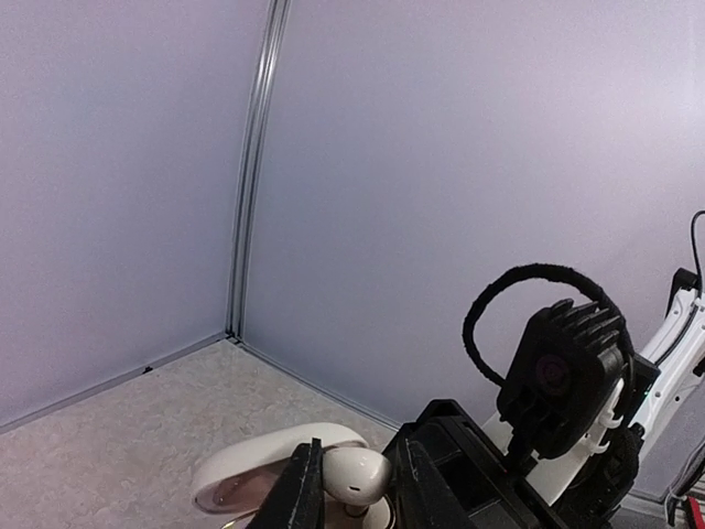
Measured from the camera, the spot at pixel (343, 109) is 675 millimeters away.
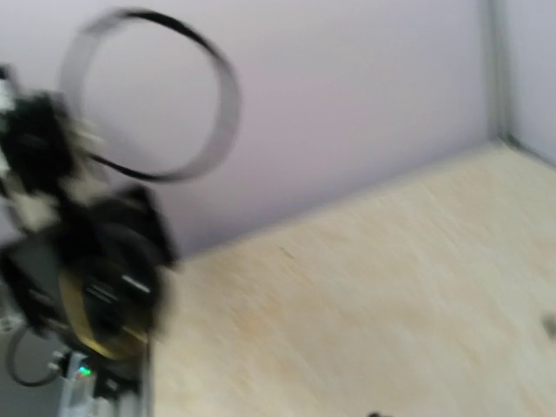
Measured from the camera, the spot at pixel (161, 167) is 744 millimeters away.
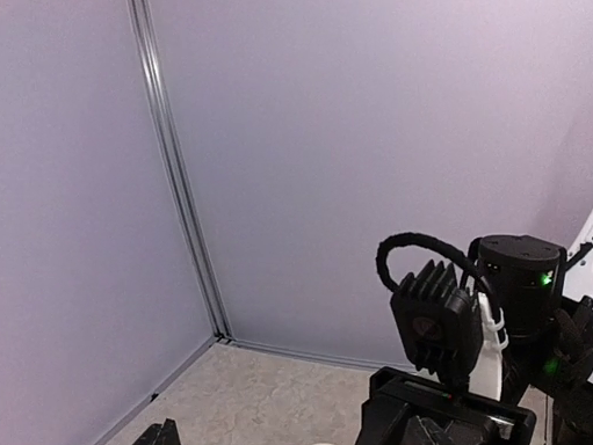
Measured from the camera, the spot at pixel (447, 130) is 588 millimeters away.
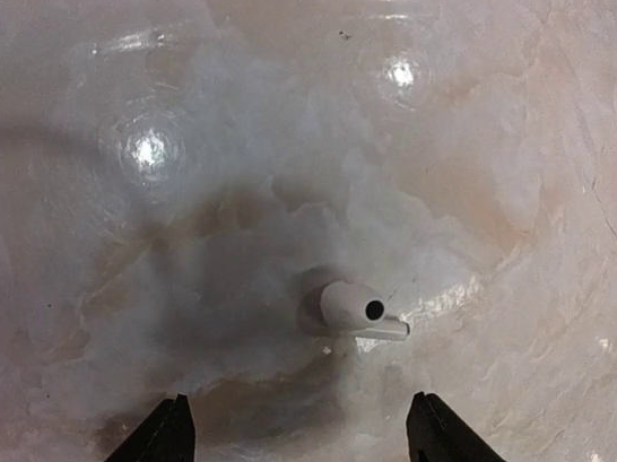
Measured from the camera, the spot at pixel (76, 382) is 98 millimeters away.
